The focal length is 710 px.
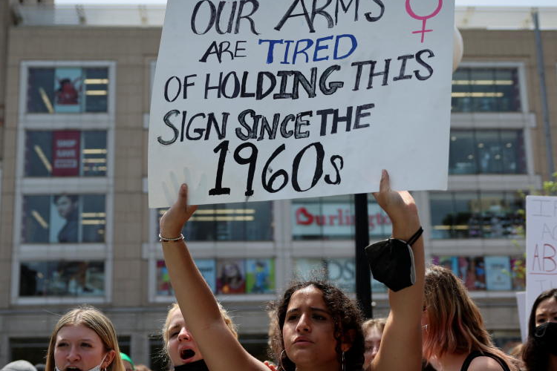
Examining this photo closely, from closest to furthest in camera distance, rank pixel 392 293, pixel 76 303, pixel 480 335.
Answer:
pixel 392 293
pixel 480 335
pixel 76 303

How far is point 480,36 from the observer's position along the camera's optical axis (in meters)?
34.0

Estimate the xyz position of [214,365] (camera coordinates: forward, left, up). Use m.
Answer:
(2.90, 0.27, -0.75)

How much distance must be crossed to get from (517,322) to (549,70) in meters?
12.1

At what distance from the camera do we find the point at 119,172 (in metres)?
31.7

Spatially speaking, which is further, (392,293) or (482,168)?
(482,168)

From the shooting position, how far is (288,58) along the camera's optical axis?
10.9 ft

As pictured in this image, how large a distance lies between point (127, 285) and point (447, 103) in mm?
29092

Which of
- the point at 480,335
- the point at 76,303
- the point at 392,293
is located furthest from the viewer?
the point at 76,303

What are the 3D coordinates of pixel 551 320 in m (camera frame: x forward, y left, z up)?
(4.26, -1.66, -0.82)

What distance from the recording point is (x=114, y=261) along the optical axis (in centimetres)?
3083

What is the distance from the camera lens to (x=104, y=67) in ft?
108

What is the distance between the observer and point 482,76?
3360 centimetres

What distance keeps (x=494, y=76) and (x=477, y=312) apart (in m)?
32.3

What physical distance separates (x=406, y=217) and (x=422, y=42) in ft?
2.86

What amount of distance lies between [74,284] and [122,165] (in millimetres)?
5640

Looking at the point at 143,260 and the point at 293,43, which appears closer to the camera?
the point at 293,43

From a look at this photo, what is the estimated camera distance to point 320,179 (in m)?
3.02

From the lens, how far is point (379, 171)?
2.93m

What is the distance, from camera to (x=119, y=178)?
31.6m

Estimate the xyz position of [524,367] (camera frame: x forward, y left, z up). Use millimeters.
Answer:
(4281, -1508, -1117)

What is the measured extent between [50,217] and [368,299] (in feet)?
95.0

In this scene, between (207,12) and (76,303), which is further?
(76,303)
